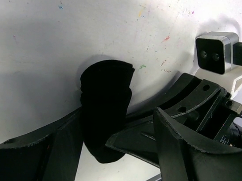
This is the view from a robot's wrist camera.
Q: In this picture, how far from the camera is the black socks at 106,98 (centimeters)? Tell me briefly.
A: Close to 14.4 centimetres.
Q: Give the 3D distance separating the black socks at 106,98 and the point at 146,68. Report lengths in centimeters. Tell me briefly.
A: About 5.9 centimetres apart.
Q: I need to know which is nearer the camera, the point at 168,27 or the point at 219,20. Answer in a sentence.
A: The point at 168,27 is closest.
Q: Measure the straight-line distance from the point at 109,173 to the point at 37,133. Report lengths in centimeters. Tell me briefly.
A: roughly 16.9 centimetres
